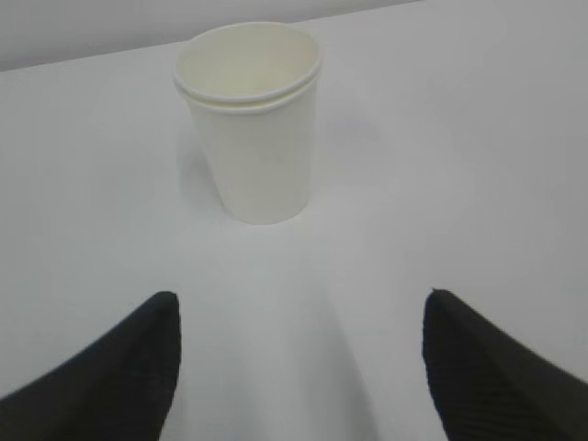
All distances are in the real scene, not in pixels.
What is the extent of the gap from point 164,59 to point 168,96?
6.5 centimetres

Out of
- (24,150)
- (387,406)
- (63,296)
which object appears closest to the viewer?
(387,406)

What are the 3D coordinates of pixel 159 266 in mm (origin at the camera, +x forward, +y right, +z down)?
(233, -69, 32)

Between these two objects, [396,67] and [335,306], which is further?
[396,67]

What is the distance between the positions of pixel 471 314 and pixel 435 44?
1.116ft

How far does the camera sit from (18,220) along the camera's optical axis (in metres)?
0.263

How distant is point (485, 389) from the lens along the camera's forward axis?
0.273 feet

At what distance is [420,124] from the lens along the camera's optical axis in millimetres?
307

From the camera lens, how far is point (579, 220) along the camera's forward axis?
0.775 ft

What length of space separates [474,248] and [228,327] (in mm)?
127

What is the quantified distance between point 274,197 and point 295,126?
4.5 centimetres

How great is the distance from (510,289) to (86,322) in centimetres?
19.6

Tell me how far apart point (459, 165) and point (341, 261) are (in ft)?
0.339

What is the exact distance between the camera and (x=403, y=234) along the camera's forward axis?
0.238 meters

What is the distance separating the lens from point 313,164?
11.26 inches

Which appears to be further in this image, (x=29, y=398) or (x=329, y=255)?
(x=329, y=255)

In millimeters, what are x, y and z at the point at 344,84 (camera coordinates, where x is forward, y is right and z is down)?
(351, 39, -93)

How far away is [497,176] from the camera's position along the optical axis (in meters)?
0.265

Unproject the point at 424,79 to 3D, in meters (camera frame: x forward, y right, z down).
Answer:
(0.348, 0.100, -0.097)

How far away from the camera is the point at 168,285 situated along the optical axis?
22.4 centimetres

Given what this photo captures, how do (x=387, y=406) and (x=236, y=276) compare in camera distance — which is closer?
(x=387, y=406)

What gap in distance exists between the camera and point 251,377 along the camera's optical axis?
0.187 metres

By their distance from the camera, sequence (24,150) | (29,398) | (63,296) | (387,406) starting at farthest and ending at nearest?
1. (24,150)
2. (63,296)
3. (387,406)
4. (29,398)
